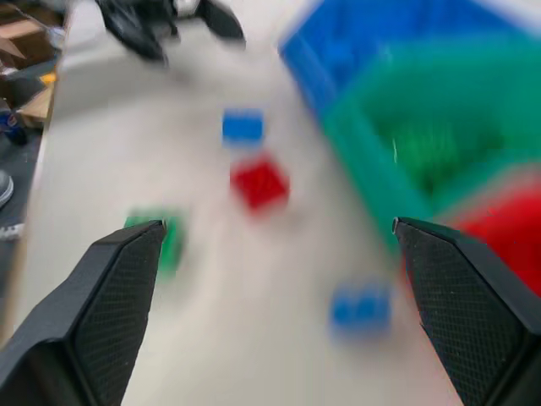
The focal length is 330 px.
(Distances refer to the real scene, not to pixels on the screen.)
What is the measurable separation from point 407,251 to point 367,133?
0.397ft

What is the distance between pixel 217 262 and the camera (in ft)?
0.71

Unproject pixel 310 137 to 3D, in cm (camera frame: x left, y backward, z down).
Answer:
(-3.9, -29.2, -5.7)

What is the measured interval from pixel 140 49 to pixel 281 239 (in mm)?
175

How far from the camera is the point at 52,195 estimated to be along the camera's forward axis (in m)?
0.26

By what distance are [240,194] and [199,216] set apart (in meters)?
0.03

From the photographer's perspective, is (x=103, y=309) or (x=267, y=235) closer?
(x=103, y=309)

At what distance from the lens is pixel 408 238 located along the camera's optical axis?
9.7 cm

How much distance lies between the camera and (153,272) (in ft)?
0.31

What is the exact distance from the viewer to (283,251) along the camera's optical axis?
0.22m

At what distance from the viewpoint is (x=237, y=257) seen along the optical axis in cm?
22.0

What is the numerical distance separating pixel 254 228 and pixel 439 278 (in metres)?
0.16

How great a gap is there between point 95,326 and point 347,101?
20.3 centimetres

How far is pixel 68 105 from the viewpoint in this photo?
33.4cm

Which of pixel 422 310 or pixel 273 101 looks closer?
pixel 422 310

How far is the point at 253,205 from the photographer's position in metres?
0.24

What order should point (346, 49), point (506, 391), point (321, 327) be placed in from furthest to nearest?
point (346, 49) > point (321, 327) > point (506, 391)

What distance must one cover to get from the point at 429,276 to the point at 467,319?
0.02m

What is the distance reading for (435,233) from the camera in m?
0.08

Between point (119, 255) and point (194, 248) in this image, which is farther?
point (194, 248)

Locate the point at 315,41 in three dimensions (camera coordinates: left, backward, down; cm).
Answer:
(-4.4, -29.4, -14.2)

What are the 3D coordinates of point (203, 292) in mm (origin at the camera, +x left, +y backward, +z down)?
(38, -205, 55)

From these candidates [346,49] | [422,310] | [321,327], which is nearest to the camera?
[422,310]
